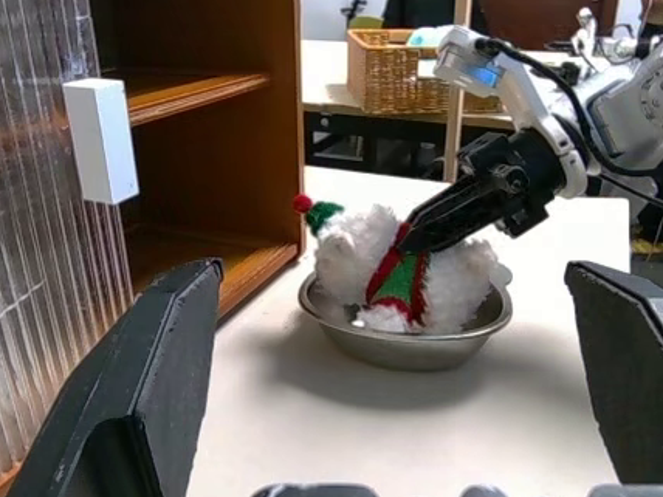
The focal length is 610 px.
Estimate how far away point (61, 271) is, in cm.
30.5
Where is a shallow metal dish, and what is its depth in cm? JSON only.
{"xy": [381, 349], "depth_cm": 38.7}
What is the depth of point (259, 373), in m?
0.413
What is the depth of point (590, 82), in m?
0.404
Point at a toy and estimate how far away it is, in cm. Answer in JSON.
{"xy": [429, 293], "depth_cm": 40.0}
